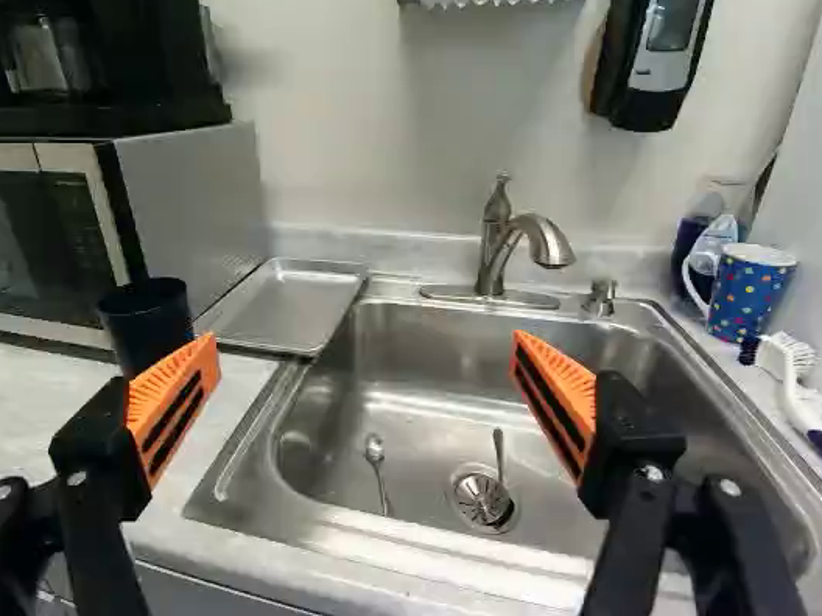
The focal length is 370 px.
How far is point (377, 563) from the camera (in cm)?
32.1
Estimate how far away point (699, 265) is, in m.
0.63
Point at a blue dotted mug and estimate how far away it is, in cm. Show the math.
Location: (754, 273)
Edge pixels: (727, 244), (766, 325)
Span in the image = √((766 - 727)² + (325 - 244)²) = 90 px
True span ≈ 13.9 cm
Distance from the camera = focal length · true span / span in the image = 370 · 13.9 / 90 = 57.1 cm
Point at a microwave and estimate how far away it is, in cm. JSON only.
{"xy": [10, 235], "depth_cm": 49.9}
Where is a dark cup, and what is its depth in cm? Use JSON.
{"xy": [145, 316], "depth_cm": 38.1}
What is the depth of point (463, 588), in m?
0.30
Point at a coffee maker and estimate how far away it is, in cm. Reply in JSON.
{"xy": [75, 21], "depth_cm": 53.1}
